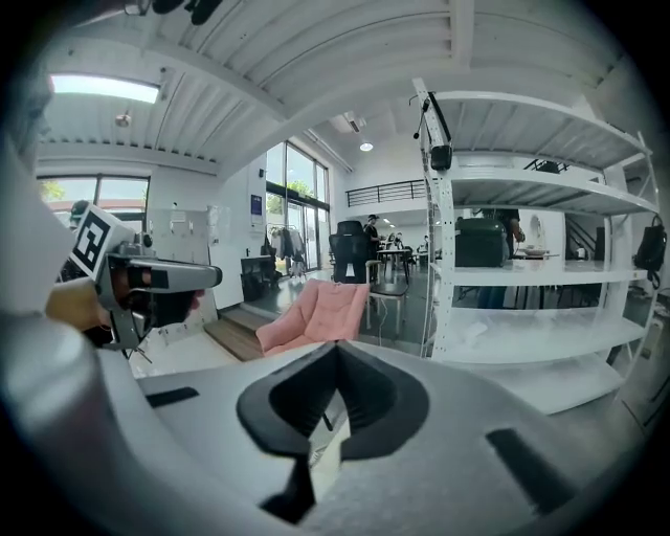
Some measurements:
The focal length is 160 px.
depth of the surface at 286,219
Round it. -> Close to 14 ft.
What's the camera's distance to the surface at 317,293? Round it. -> The depth is 5 ft.
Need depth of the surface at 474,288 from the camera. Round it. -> The camera is 7 ft from the surface at 474,288.
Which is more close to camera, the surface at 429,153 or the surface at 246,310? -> It's the surface at 429,153.
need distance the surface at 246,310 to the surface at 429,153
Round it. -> Around 10 ft.
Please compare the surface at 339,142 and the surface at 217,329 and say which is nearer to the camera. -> That would be the surface at 217,329.
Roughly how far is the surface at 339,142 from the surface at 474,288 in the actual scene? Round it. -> My estimate is 22 ft.
